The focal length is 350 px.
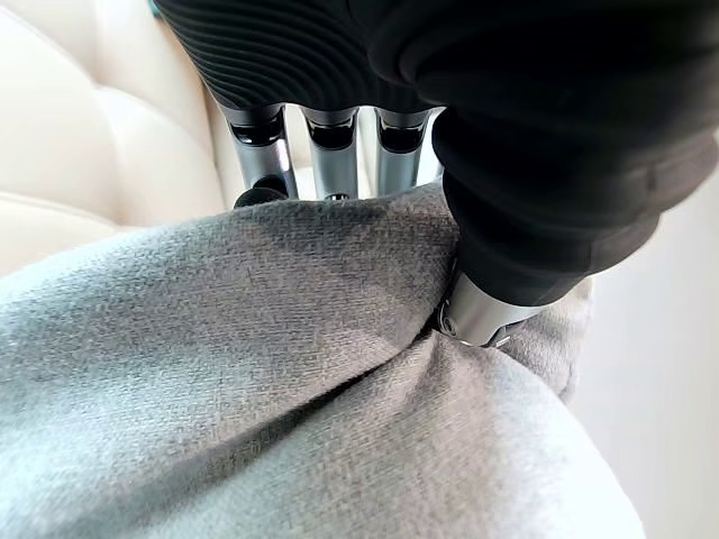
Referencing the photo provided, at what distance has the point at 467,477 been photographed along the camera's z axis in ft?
0.238

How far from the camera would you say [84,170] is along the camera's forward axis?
376 mm

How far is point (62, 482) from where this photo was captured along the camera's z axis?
65 mm

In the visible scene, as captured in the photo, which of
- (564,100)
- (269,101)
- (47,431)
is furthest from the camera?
(269,101)

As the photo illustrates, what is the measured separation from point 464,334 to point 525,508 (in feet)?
0.125

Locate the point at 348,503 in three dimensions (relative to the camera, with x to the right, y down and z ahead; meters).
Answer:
(-0.004, 0.042, 0.068)

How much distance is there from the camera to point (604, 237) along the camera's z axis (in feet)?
0.188

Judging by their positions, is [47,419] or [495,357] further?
[495,357]

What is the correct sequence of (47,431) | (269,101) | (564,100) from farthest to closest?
(269,101) → (47,431) → (564,100)

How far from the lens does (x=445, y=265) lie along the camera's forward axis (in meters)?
0.083

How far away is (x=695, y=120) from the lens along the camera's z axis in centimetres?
4.5

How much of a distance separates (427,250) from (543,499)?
5.8 cm

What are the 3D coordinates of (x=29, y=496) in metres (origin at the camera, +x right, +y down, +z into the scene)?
(-0.063, 0.039, 0.063)

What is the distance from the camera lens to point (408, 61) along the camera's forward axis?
0.187 ft

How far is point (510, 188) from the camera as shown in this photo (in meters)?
0.055

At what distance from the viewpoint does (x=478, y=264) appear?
7.2 cm

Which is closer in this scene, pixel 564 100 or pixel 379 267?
pixel 564 100

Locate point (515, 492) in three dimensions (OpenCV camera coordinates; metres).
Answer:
(0.030, 0.042, 0.073)

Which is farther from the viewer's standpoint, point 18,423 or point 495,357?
point 495,357

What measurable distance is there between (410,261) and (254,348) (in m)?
0.038

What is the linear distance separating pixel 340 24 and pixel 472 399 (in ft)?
0.265

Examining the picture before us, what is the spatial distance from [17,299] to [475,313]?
9.5 centimetres
